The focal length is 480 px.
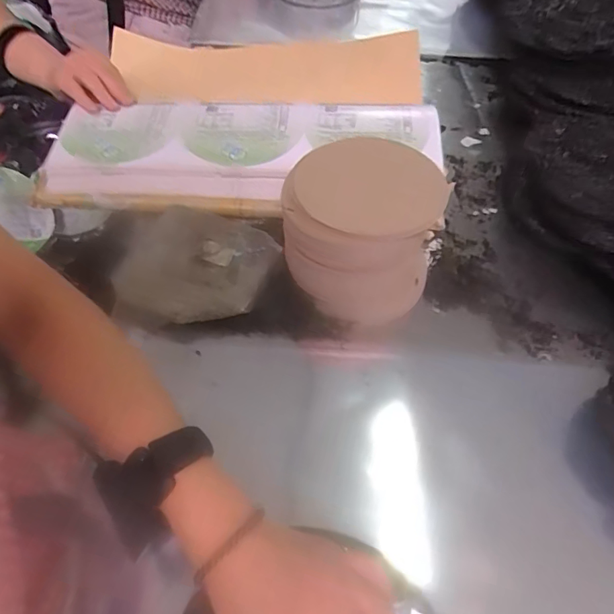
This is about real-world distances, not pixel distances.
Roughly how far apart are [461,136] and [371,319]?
1.189 ft

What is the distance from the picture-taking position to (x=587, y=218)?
1.634ft

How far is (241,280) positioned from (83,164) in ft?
0.863

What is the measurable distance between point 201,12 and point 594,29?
0.697m

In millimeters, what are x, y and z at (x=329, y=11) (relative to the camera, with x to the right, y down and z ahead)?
(43, -562, 914)

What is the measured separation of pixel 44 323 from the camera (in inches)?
12.02

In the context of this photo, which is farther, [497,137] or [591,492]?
[497,137]

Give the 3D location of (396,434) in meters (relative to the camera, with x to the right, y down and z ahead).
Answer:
(0.086, 0.123, 0.462)

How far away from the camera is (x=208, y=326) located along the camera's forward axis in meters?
0.510

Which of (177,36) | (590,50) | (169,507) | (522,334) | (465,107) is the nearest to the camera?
(169,507)

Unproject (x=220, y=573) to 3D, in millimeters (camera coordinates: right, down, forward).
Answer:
(-52, 162, 291)

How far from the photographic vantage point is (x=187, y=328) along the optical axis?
507mm

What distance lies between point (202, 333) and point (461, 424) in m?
0.278

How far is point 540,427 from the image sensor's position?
1.502 ft

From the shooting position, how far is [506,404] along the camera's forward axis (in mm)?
472

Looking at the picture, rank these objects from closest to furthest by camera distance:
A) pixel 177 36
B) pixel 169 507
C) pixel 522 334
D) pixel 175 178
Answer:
pixel 169 507 < pixel 522 334 < pixel 175 178 < pixel 177 36

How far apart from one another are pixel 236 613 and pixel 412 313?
1.116ft

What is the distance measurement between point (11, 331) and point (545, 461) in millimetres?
450

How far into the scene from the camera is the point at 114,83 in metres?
0.642

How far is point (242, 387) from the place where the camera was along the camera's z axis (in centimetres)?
47.7

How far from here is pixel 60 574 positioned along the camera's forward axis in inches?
13.45

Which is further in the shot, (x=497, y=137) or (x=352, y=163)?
(x=497, y=137)

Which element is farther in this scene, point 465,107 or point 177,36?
point 177,36
